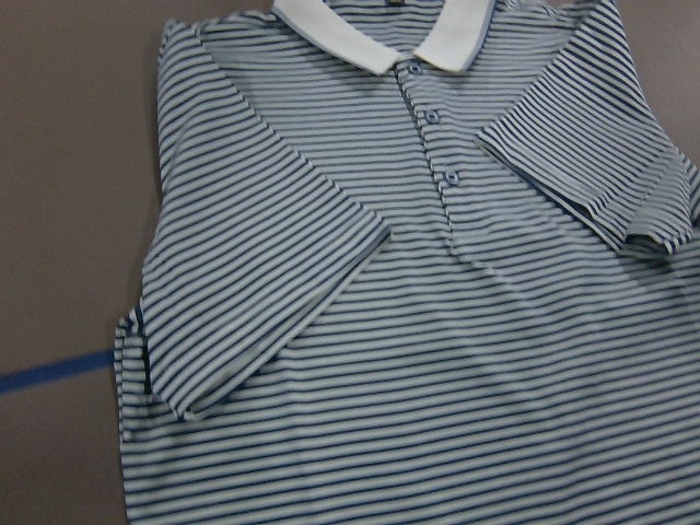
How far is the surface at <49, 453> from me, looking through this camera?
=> 24.9cm
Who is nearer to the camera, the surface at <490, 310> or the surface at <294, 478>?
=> The surface at <294, 478>
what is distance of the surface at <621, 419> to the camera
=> 29.8cm
